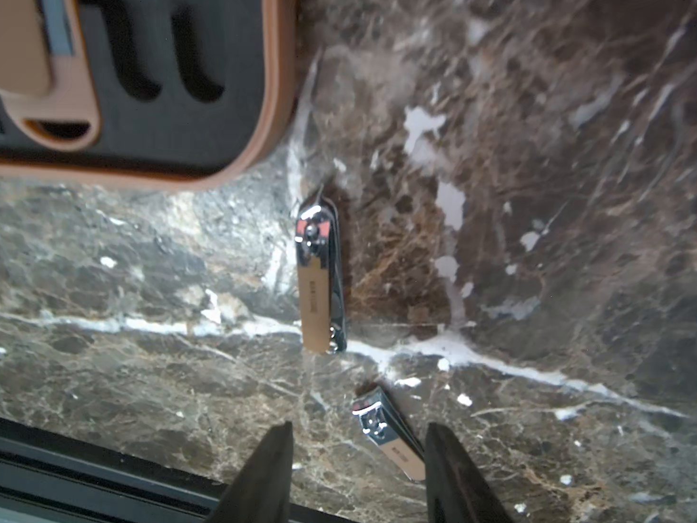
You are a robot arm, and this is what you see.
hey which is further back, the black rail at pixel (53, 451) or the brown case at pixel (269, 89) The black rail
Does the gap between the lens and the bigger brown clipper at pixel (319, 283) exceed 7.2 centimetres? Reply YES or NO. YES
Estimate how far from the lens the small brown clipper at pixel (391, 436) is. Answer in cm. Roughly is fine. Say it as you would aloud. Thirteen centimetres
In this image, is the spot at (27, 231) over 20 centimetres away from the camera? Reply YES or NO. NO
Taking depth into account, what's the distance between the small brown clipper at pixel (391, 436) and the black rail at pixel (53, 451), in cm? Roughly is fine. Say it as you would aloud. Seventeen centimetres
